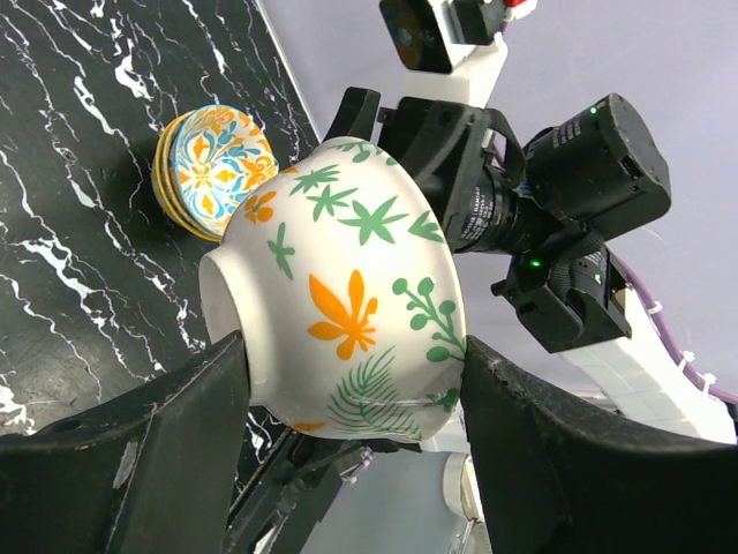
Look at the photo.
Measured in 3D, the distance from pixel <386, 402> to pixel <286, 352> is 3.3 cm.
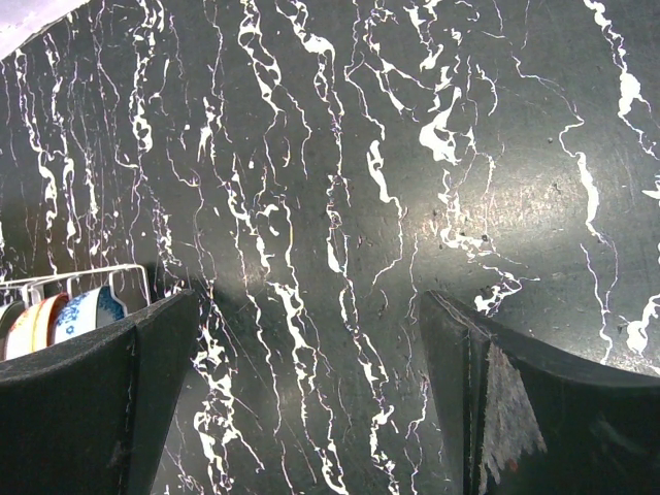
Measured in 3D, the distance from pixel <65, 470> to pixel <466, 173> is 29.7 cm.
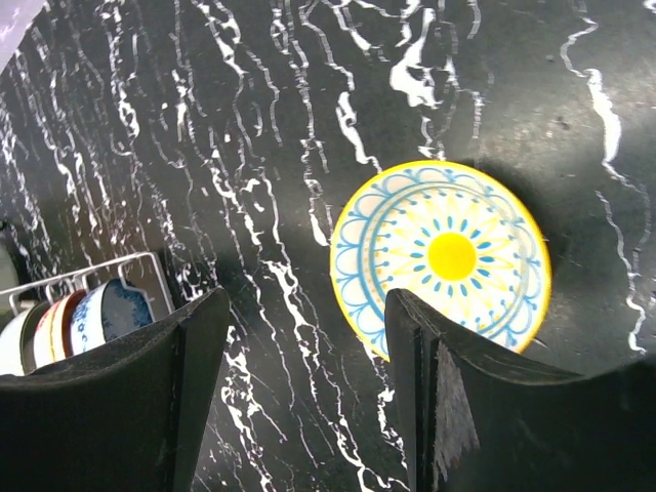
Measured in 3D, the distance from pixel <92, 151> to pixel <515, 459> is 54.0 cm.
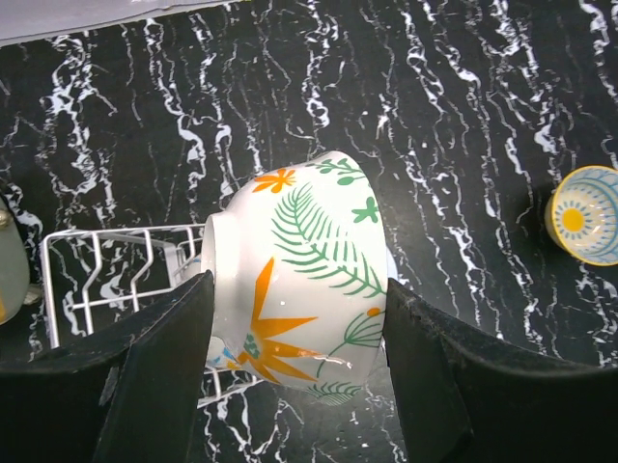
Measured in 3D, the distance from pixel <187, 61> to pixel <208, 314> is 46.4 cm.
